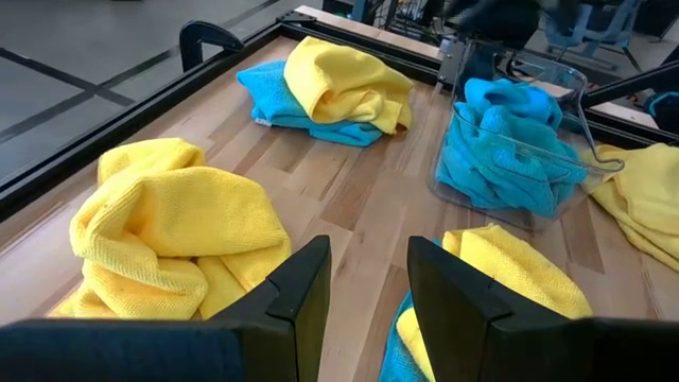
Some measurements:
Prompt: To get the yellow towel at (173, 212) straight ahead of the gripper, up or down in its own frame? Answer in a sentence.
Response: For pointing at the yellow towel at (173, 212), the required vertical shift in the end effector's frame is down.

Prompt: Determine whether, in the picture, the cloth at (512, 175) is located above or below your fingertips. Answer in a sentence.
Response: In the picture, the cloth at (512, 175) is above the fingertips.

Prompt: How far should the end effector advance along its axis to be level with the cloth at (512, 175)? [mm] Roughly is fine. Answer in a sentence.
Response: The remaining forward travel before the fingers are even with the cloth at (512, 175) is 237mm.

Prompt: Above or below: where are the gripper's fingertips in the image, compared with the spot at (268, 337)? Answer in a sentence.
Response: In the image, the gripper's fingertips are above the spot at (268, 337).

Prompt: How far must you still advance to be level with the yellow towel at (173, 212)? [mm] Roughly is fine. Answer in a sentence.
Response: Depth-wise, along the approach, the yellow towel at (173, 212) lies in front of the fingers by 147mm.

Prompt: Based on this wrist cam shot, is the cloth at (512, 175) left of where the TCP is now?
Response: No.

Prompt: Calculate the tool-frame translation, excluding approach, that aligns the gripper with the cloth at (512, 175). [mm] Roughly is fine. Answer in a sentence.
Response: Aligning the claw with the cloth at (512, 175) in the end effector's frame takes 163mm right and 46mm down.

